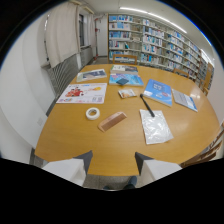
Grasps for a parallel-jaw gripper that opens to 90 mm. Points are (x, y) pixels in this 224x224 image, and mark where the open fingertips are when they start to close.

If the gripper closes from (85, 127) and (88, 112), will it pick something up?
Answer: No

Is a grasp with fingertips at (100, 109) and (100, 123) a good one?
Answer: No

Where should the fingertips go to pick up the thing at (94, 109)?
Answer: [[84, 116], [101, 112]]

